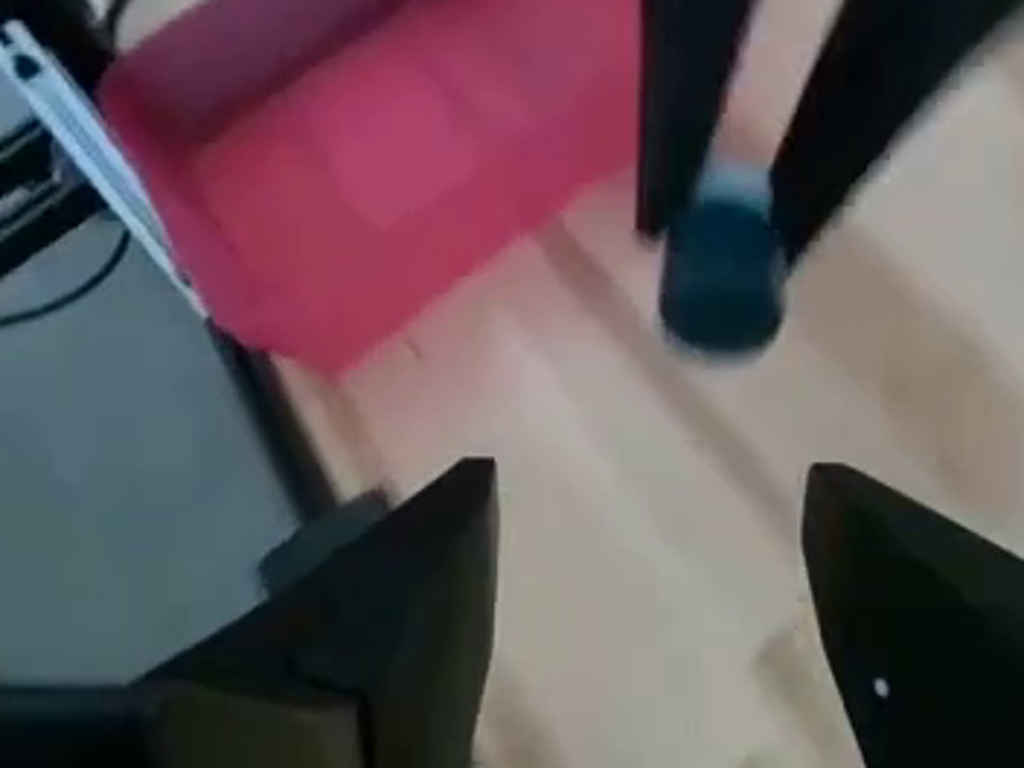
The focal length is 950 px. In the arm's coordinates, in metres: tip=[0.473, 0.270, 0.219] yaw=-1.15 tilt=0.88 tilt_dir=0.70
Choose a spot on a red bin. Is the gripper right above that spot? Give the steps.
Red bin: pixel (397, 132)
Going straight down, the gripper lands at: (829, 712)
Gap right in the picture ≈ -0.171 m
Gap up in the picture ≈ 0.269 m
Picture right, in the arm's axes = (cos(yaw), sin(yaw)) = (cos(-1.15), sin(-1.15)) = (0.408, -0.913)
Picture up, in the arm's axes = (-sin(yaw), cos(yaw)) = (0.913, 0.408)
Move = gap right · picture right + gap up · picture up = -0.171 · (0.408, -0.913) + 0.269 · (0.913, 0.408) = (0.176, 0.266) m
Target = tip + move = (0.473, 0.270) + (0.176, 0.266) = (0.649, 0.536) m
Distance to move = √(0.176² + 0.266²) = 0.319 m
Lined up (within 0.02 m)? 0.319 ≥ 0.02, so no
